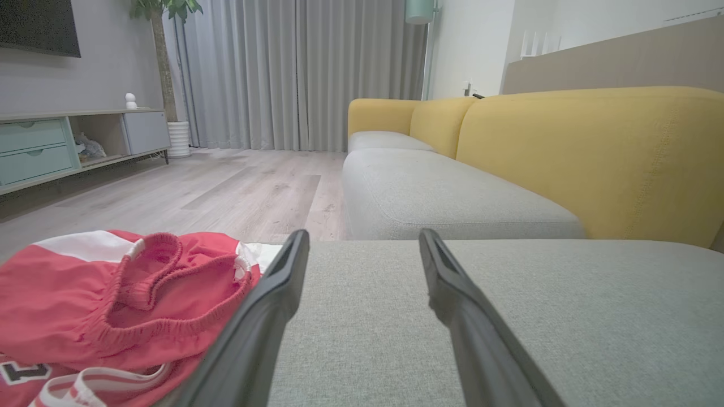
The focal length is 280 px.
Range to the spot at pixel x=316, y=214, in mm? 1559 millimetres
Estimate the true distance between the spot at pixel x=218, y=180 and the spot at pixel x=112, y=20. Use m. 1.720 metres
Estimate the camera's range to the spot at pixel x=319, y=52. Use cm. 331.7 centimetres
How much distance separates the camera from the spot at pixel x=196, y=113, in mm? 3448 millimetres
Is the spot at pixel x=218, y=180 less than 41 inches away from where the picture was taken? no
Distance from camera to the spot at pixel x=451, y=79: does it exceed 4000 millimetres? no
